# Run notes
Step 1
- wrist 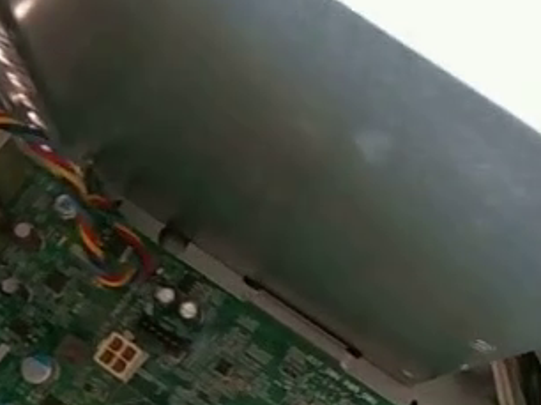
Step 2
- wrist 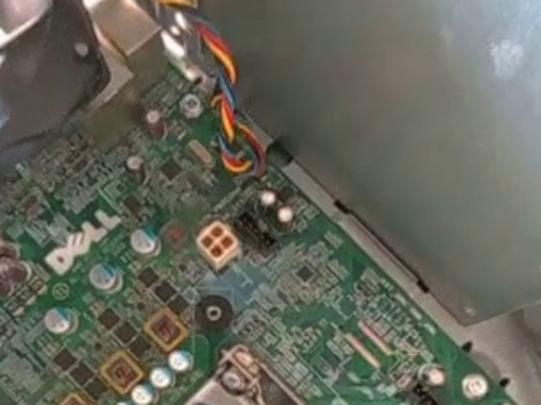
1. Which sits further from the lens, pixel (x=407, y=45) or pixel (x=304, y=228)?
Pixel (x=304, y=228)
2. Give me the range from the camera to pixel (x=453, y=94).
147mm
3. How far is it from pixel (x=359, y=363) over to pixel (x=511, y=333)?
59mm
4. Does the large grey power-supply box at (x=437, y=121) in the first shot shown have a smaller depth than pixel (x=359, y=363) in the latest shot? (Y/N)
Y
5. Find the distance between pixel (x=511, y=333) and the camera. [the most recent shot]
241mm
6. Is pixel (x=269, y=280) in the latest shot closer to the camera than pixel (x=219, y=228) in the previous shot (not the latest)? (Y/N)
N
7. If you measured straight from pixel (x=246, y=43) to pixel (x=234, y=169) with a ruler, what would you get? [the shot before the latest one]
50mm
